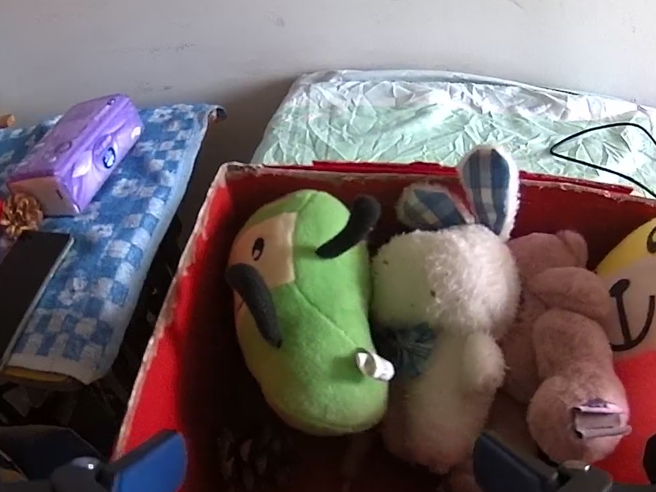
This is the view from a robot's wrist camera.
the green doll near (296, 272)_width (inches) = 2.4
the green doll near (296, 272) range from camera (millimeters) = 216
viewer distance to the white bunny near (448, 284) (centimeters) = 21.3
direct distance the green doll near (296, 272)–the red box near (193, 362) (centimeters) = 6.7
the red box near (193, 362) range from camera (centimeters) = 23.0
